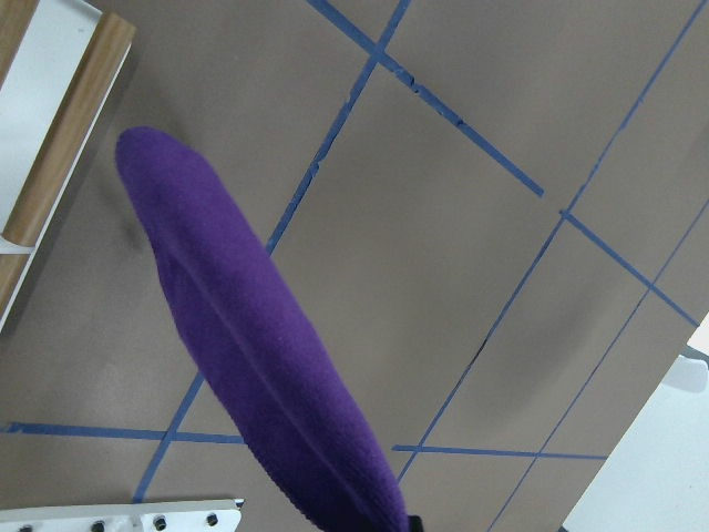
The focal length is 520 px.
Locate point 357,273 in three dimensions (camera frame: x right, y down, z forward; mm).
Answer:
(2, 4, 538)

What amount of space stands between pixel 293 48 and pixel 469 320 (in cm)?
42.9

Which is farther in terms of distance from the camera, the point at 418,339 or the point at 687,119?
the point at 687,119

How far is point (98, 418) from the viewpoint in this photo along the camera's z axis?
17.40 inches

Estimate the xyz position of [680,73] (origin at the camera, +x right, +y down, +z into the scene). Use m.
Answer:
(0.452, -0.271, 0.712)

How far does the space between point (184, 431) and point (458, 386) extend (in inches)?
15.85

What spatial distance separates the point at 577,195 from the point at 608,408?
664mm

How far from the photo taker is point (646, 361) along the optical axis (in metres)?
1.159

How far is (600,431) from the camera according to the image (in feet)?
3.923

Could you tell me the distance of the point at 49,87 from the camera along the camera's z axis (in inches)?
12.59

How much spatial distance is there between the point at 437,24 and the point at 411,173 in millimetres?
136

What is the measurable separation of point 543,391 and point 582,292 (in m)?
0.204

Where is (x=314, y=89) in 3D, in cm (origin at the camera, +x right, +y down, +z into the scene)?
(-3.3, -14.6, 42.0)

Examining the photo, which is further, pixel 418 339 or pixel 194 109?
pixel 418 339

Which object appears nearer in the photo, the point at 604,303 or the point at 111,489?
the point at 111,489

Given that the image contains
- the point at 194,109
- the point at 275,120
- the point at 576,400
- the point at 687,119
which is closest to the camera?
the point at 194,109

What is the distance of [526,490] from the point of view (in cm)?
109.2

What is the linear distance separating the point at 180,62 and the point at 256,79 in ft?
0.189

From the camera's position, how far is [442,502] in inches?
34.95

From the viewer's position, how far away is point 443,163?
1.762 feet

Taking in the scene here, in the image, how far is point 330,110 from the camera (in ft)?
1.433

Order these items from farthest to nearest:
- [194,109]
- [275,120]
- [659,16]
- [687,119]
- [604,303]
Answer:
[604,303] → [687,119] → [659,16] → [275,120] → [194,109]

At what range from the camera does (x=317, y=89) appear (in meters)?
0.422
